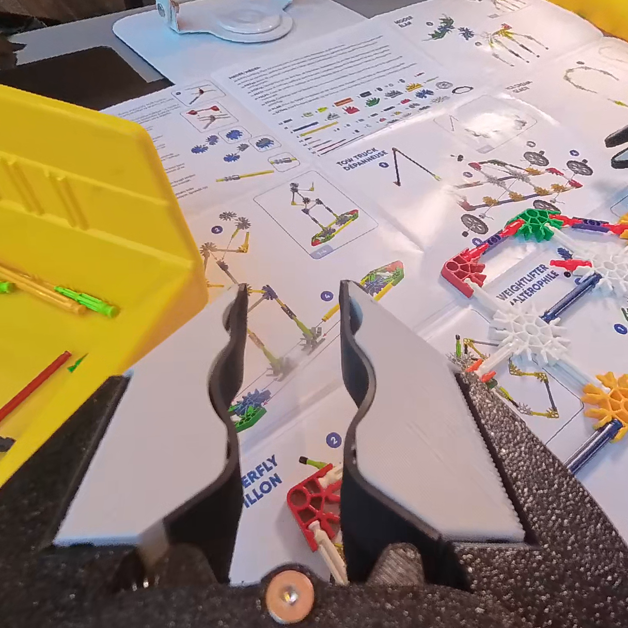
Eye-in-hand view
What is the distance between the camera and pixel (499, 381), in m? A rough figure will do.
0.20
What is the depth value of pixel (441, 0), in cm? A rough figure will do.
46
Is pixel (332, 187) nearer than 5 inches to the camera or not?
No.
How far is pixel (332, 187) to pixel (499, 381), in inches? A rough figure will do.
6
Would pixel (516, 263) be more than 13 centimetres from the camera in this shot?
Yes.
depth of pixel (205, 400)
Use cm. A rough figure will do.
9
